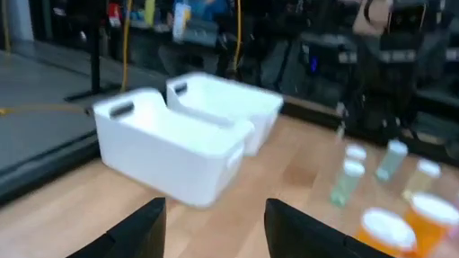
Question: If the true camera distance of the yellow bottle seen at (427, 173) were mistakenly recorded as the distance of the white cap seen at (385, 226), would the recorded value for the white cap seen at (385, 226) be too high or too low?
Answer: too high

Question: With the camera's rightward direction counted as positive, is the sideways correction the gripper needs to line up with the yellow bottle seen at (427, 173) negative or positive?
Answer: positive

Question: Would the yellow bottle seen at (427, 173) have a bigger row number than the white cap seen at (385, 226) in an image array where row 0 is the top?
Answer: no

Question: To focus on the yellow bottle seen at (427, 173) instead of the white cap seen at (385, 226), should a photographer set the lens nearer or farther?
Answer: farther

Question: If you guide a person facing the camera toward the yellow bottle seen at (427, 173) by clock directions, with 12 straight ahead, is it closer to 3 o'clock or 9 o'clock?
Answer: 9 o'clock

